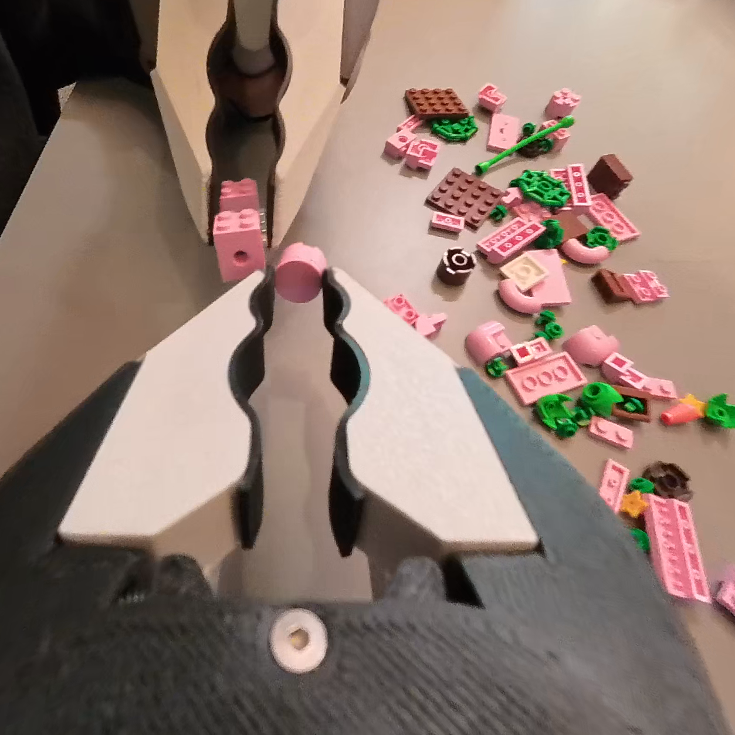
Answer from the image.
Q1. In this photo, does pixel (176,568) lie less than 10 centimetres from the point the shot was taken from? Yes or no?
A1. Yes.

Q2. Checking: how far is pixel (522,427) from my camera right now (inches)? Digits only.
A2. 3.4

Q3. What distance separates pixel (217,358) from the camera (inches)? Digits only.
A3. 3.6

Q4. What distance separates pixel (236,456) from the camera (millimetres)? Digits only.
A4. 74

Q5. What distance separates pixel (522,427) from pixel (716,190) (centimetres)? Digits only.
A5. 29.6

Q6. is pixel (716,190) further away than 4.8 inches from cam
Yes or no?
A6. Yes.

